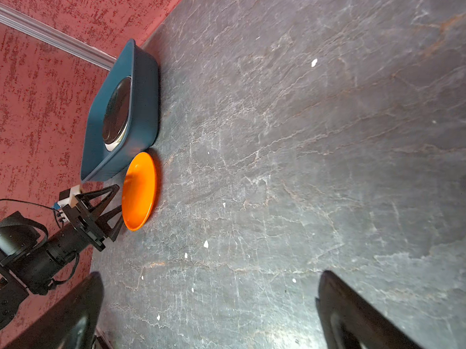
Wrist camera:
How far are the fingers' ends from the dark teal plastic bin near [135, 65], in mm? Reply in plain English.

From the fingertips, the distance to the dark teal plastic bin near [135, 65] comes to 444 mm.

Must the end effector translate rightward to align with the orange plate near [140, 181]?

no

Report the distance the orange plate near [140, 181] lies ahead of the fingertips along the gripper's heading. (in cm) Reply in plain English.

The axial distance from the jaws to the orange plate near [140, 181] is 34.2 cm.

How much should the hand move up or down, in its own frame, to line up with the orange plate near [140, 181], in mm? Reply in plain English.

For the arm to point straight at the orange plate near [140, 181], its up/down shift in the gripper's own frame is 162 mm down.

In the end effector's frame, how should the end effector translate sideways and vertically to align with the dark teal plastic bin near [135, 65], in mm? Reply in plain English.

To center the dark teal plastic bin near [135, 65] on the tool axis, the gripper moves 138 mm left and 49 mm up.

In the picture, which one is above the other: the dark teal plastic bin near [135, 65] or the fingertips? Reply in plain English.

In the picture, the dark teal plastic bin near [135, 65] is above the fingertips.

